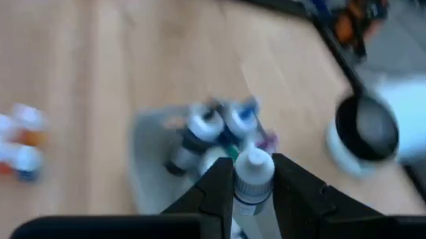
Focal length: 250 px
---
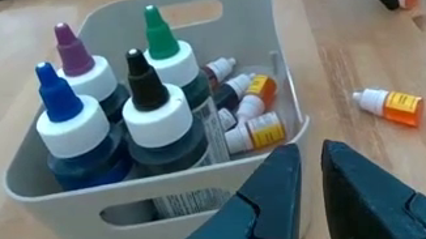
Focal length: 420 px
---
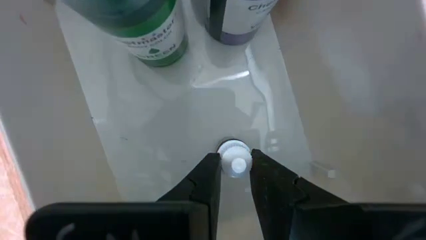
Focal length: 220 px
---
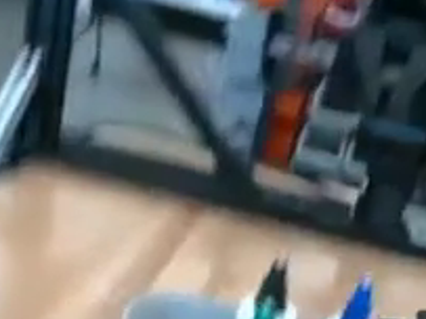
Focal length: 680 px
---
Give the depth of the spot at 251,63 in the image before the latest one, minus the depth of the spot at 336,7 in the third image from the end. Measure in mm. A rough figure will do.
-281
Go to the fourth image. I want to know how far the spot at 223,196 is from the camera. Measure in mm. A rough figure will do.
709
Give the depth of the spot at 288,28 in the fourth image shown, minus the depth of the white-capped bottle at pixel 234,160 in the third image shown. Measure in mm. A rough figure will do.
389
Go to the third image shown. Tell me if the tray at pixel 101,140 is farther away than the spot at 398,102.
yes
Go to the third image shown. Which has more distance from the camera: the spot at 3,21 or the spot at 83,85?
spot at 83,85
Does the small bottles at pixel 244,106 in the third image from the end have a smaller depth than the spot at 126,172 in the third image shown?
no
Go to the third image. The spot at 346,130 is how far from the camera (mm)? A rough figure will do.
100
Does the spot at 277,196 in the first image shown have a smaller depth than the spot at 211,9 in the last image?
yes
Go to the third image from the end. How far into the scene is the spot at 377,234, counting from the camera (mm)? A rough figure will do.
65
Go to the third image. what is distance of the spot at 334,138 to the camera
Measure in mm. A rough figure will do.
111
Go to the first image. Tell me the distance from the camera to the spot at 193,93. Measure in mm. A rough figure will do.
374
